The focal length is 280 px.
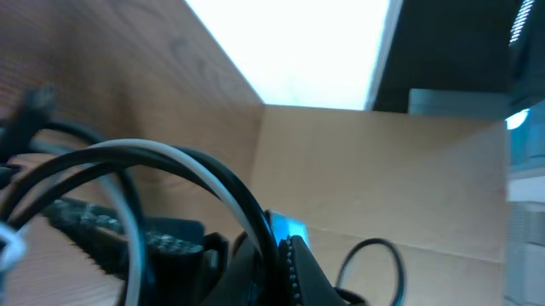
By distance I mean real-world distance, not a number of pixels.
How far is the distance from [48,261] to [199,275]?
0.286 metres

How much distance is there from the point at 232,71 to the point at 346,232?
1.954 feet

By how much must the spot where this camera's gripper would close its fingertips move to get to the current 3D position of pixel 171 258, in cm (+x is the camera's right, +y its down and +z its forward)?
(-6.1, 3.0, 7.0)

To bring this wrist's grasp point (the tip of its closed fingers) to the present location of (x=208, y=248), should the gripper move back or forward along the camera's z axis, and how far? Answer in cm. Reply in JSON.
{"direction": "forward", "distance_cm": 8.8}

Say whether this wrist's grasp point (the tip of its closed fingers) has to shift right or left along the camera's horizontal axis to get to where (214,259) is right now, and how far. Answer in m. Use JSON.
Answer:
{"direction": "left", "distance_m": 0.037}

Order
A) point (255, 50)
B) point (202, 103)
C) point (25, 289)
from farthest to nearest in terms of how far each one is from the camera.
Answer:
point (255, 50) > point (202, 103) > point (25, 289)

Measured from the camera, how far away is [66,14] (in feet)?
1.015

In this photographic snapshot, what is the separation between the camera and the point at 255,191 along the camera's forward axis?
982 millimetres

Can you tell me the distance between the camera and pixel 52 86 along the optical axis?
30.4cm

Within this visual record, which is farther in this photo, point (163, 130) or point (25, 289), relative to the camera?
point (163, 130)

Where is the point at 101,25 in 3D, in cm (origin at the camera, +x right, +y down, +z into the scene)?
(-22.3, -16.5, 35.3)

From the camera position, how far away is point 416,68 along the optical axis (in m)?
0.744

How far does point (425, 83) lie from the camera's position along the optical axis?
0.818 meters

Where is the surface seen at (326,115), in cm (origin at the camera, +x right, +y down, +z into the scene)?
(18.1, -13.3, 96.4)

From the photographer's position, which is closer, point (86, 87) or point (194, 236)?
point (194, 236)

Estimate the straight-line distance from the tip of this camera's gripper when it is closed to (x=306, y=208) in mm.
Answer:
848

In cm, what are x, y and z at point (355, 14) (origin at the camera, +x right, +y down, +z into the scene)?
(14.7, -25.3, 50.1)

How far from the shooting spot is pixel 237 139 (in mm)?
829

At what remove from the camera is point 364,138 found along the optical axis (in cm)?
91.1

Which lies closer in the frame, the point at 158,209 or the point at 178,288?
the point at 178,288

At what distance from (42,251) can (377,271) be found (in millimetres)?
816

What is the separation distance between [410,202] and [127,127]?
2.580ft

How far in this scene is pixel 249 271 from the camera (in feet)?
0.225

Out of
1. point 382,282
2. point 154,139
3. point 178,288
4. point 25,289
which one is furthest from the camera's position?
point 382,282

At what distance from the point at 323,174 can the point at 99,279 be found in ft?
2.237

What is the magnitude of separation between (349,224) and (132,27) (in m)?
0.772

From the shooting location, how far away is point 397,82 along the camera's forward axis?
838mm
